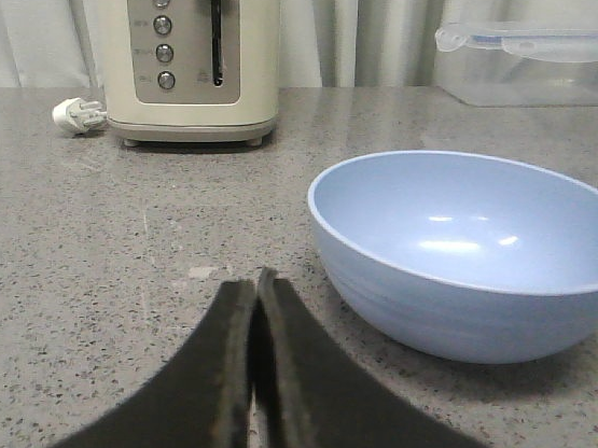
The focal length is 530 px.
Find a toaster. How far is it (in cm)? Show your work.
Location: (190, 25)
Edge pixels: (101, 52), (278, 52)
Size in the image = 278 - 101 = 177 px
Physical size ≈ 14.0 cm
Distance from the camera = focal length * physical size / size in the image = 530 * 14.0 / 177 = 41.9 cm
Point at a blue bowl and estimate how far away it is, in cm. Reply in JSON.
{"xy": [464, 253], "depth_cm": 27.9}
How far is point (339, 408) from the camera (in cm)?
6.8
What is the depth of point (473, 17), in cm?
64.9
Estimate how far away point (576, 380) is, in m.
0.211
